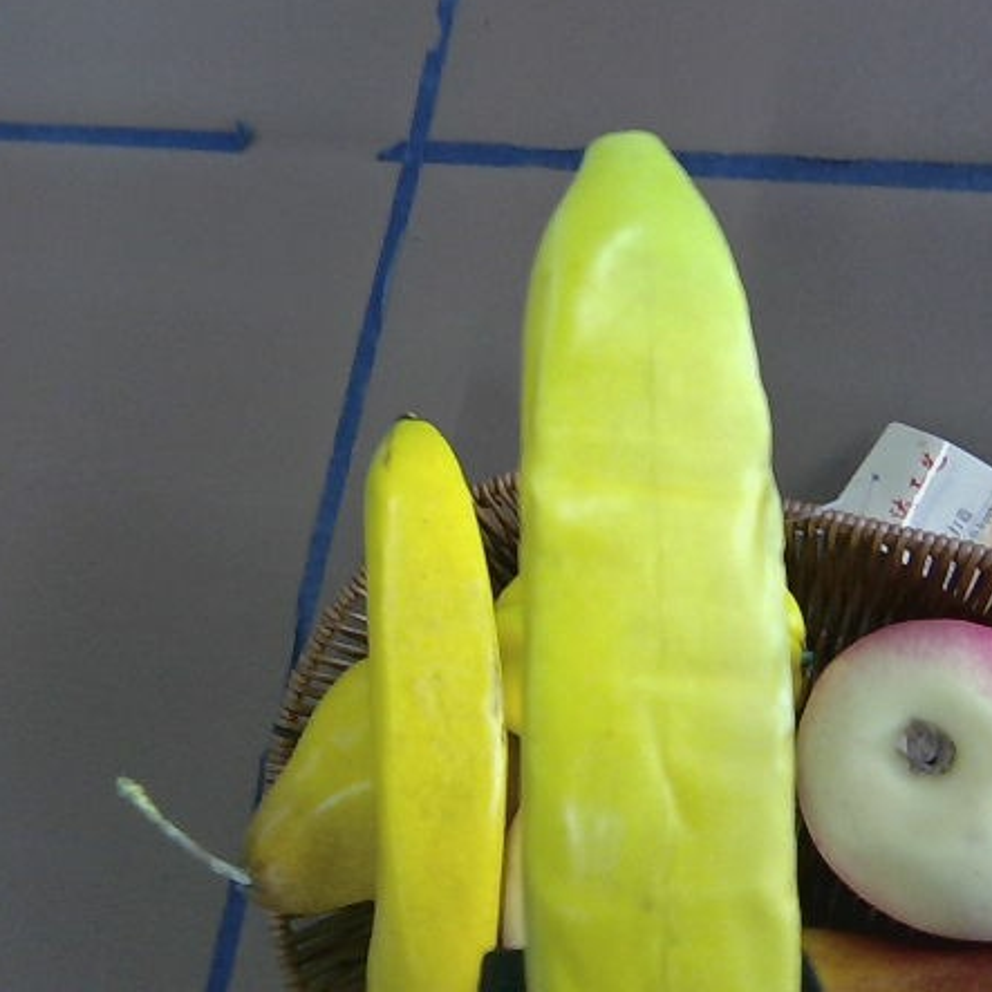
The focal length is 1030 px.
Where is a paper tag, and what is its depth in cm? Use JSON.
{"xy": [919, 482], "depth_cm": 33.2}
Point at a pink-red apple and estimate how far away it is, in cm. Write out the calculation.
Location: (964, 784)
Opposite edges: (962, 621), (962, 937)
Size in pixels = 937 - 621 = 316 px
Actual size ≈ 7.7 cm
Distance from the camera = focal length × actual size / size in pixels = 1030 × 7.7 / 316 = 25.1 cm
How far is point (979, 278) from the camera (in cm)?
34.8
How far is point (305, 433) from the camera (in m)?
0.437
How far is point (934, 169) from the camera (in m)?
0.360
